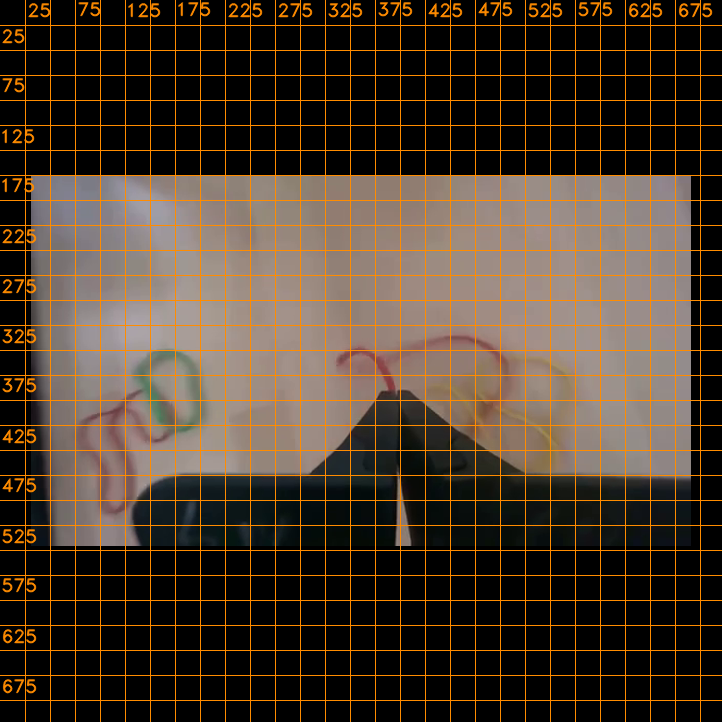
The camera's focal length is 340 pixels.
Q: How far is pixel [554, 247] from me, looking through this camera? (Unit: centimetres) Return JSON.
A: {"estimate_cm": 17.4}
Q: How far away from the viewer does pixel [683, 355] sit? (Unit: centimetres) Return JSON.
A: {"estimate_cm": 15.4}
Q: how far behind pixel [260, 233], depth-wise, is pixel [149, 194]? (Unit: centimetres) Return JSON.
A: {"estimate_cm": 3.7}
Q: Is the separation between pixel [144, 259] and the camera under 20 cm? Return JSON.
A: {"estimate": false}
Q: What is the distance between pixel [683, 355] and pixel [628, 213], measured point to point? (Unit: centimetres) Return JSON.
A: {"estimate_cm": 7.4}
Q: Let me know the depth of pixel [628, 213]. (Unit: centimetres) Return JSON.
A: {"estimate_cm": 16.5}
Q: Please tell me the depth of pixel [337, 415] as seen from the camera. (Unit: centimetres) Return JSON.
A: {"estimate_cm": 20.3}
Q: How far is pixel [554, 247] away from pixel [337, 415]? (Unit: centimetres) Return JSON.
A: {"estimate_cm": 15.2}
